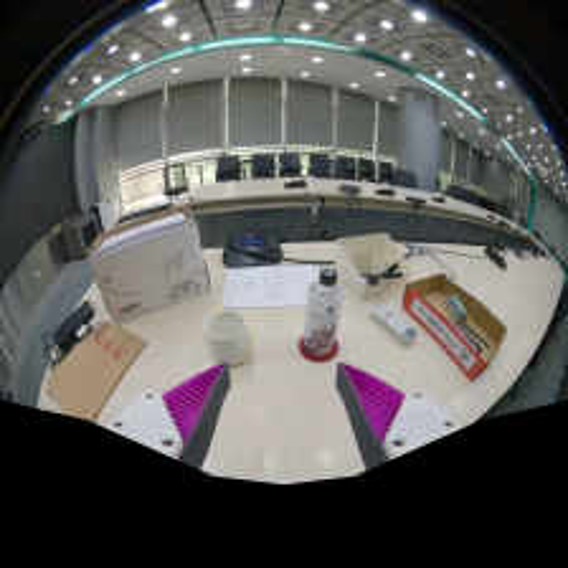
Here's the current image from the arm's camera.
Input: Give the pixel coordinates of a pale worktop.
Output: [280, 406]
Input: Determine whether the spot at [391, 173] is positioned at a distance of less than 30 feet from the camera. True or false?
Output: true
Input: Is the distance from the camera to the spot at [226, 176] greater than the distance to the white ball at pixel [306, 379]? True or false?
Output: not in this picture
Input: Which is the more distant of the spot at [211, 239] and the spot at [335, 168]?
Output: the spot at [335, 168]
